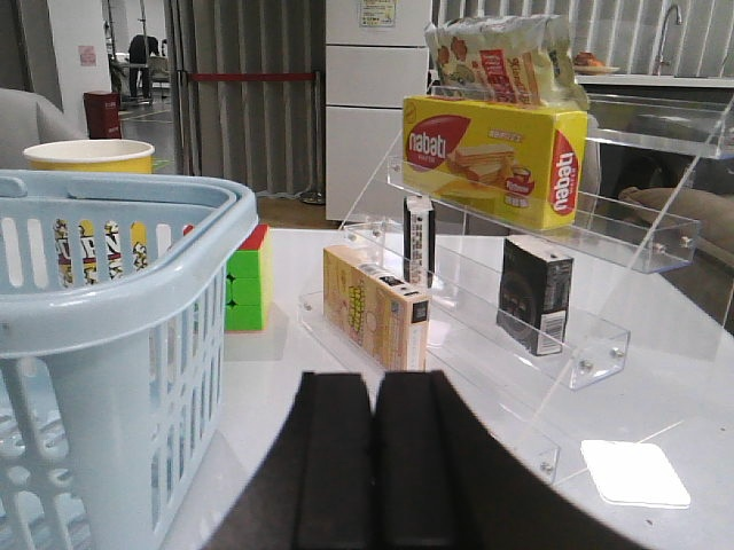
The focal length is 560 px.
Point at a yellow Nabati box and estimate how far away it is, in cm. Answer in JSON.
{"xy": [506, 160], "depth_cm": 46.0}
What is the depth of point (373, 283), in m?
0.498
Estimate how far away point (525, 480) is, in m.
0.078
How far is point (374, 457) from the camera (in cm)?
8.9
